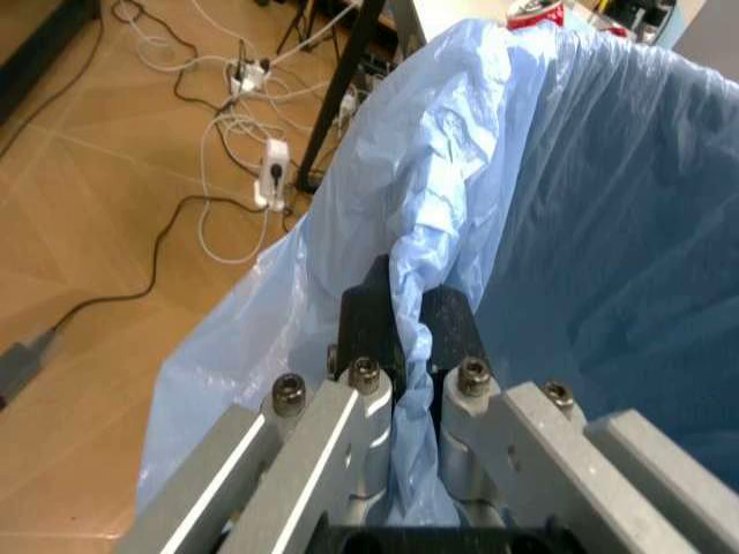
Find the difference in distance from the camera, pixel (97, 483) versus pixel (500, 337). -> about 0.463 m
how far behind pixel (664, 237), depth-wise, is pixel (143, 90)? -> about 1.087 m
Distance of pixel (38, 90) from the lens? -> about 1.091 m
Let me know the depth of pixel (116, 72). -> about 1.264 m
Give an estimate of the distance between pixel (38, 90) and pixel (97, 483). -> about 0.931 m
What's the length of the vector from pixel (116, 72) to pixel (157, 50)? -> about 0.204 m
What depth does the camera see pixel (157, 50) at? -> about 1.414 m
